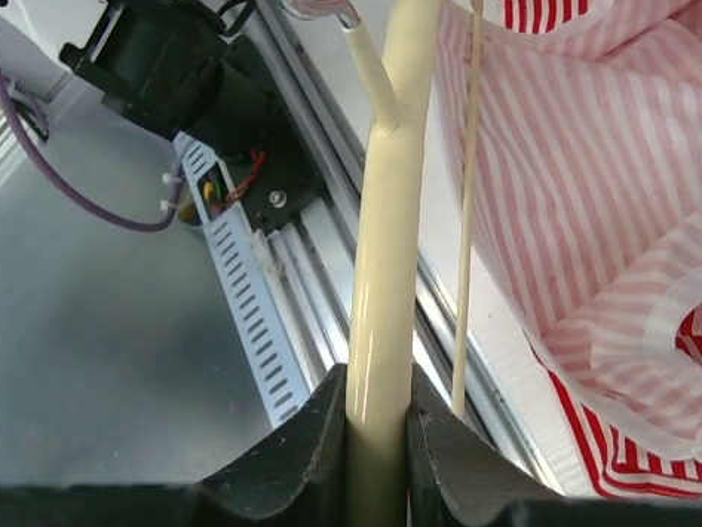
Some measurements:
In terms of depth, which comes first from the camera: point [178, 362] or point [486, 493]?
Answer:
Point [486, 493].
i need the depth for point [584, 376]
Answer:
26.6 cm.
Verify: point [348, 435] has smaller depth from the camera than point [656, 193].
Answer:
Yes.
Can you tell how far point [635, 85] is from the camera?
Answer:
26.0 cm.
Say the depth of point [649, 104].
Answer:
25.5 cm.
